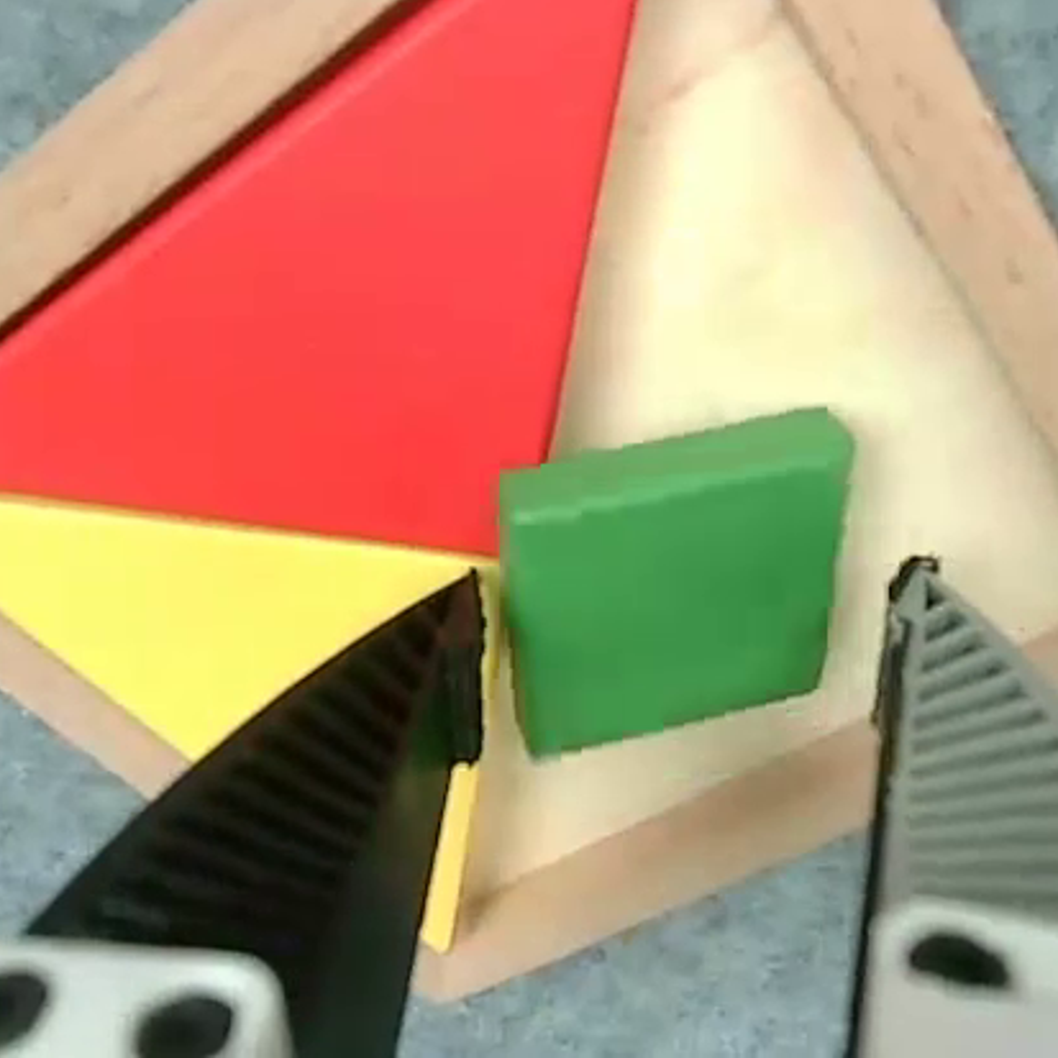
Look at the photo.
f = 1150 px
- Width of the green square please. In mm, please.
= 35
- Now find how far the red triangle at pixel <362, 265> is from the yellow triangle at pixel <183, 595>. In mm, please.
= 46
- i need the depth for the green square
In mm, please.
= 119
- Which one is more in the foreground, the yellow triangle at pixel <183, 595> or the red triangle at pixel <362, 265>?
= red triangle
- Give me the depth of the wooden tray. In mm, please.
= 101
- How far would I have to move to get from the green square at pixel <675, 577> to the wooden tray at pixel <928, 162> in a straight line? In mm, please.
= 47
